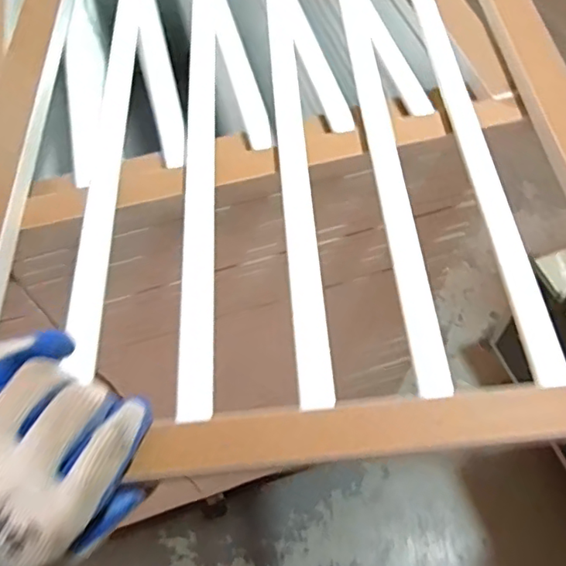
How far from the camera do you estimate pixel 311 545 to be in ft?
4.75

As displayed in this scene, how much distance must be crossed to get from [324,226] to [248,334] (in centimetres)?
14.3

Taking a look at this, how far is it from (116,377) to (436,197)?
38.5 centimetres

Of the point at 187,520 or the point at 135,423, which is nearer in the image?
the point at 135,423

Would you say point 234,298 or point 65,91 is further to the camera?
point 234,298

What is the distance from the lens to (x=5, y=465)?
238 millimetres

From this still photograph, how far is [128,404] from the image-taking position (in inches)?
11.09

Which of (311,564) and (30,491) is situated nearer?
(30,491)

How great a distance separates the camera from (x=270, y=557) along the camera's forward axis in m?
1.44

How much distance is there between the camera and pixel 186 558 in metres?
1.46

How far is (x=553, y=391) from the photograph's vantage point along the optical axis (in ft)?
0.95

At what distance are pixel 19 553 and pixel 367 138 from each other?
0.34m

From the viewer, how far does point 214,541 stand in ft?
4.76

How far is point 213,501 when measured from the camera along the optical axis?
1.43 meters

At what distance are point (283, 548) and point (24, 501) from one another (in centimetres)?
136.4

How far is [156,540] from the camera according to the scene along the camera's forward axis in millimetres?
1489

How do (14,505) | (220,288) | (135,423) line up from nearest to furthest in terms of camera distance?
(14,505), (135,423), (220,288)

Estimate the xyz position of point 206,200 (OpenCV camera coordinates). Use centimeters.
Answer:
(-5.2, -5.8, 38.8)

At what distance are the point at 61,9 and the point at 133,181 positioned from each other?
21.6 centimetres

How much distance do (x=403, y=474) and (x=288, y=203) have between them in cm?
131.5

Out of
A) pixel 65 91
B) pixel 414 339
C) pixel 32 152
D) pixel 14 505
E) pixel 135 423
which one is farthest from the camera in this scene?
pixel 65 91

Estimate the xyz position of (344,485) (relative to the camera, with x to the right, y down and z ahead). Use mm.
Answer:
(181, 567, 1507)

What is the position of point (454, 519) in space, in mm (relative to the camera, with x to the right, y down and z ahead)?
(468, 638, 1426)
